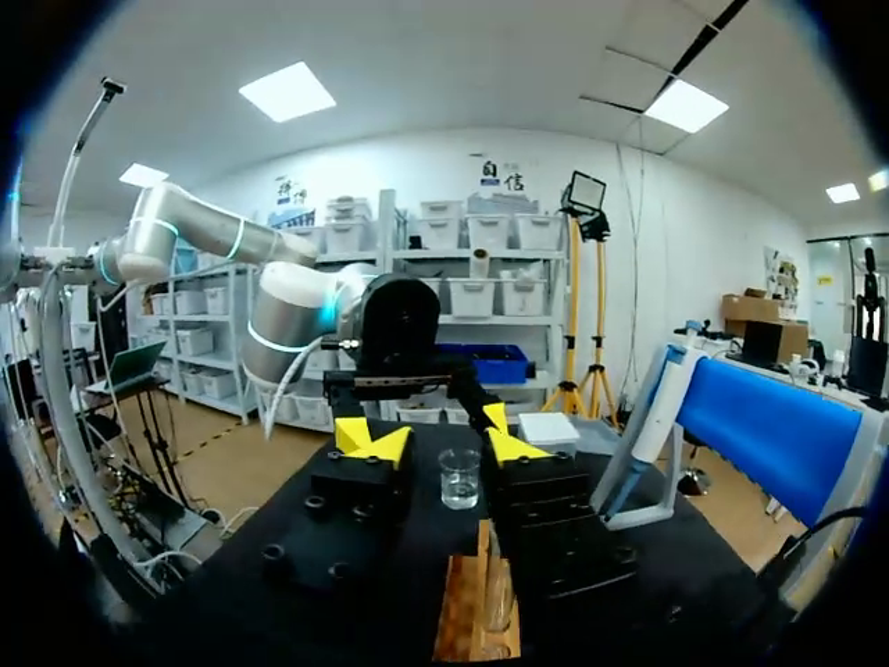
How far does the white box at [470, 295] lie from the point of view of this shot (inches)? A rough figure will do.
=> 69 in
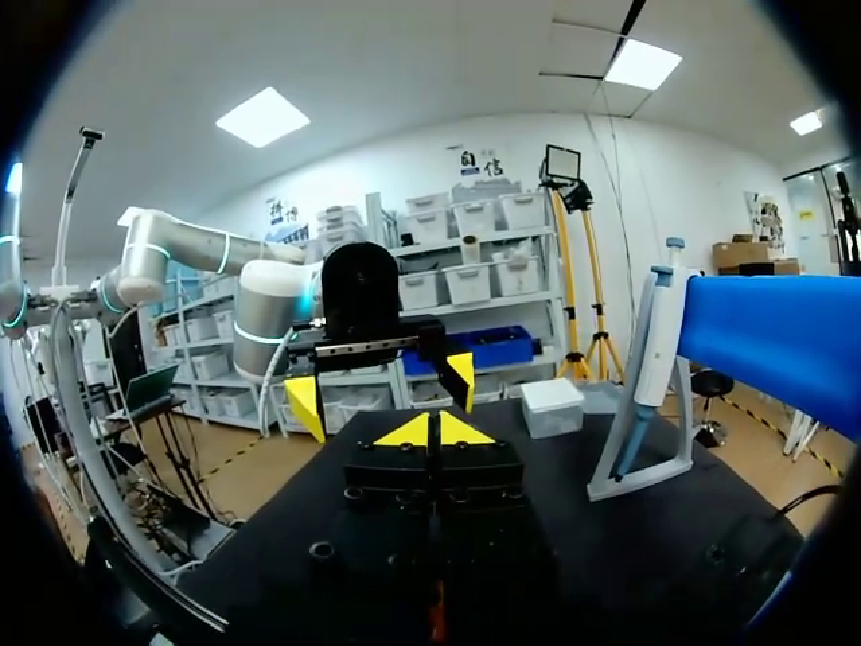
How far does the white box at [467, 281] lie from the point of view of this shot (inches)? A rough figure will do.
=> 68 in
